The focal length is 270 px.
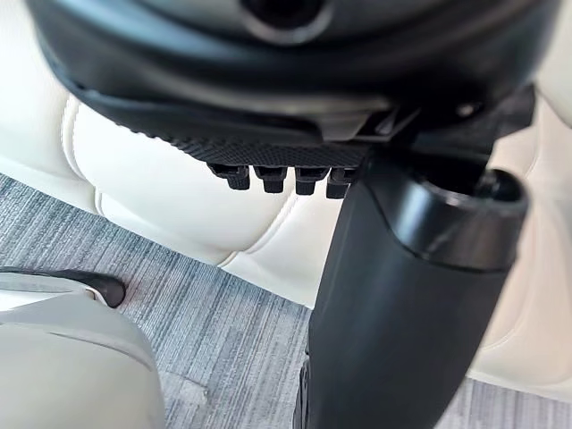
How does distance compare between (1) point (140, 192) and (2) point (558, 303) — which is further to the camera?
(2) point (558, 303)

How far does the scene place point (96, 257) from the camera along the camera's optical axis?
49.2 cm

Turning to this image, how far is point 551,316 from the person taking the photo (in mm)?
423

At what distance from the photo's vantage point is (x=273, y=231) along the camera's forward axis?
25.9cm

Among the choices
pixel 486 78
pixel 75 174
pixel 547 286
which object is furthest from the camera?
pixel 547 286

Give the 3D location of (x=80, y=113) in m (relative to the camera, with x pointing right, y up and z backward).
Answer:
(-0.156, 0.083, -0.190)

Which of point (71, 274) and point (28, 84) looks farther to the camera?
point (71, 274)

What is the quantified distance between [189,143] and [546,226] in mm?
557

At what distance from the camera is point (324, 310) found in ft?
0.199

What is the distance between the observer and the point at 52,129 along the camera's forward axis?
197mm

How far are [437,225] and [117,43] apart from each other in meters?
0.055

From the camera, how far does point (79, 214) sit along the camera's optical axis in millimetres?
489

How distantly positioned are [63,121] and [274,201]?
0.168 m

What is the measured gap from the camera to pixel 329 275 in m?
0.063

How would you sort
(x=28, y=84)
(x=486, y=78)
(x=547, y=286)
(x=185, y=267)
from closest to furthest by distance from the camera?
(x=486, y=78) < (x=28, y=84) < (x=547, y=286) < (x=185, y=267)

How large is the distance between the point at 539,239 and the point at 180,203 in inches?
20.69

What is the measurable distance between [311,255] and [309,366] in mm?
214

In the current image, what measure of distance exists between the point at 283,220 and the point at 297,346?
0.492 m

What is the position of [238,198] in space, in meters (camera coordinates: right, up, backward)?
(-0.052, 0.026, -0.234)

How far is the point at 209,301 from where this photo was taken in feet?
1.863

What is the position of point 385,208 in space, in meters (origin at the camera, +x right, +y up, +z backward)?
(0.015, 0.003, -0.047)

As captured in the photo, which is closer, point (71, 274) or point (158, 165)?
point (158, 165)

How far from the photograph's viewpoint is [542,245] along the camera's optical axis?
1.399ft
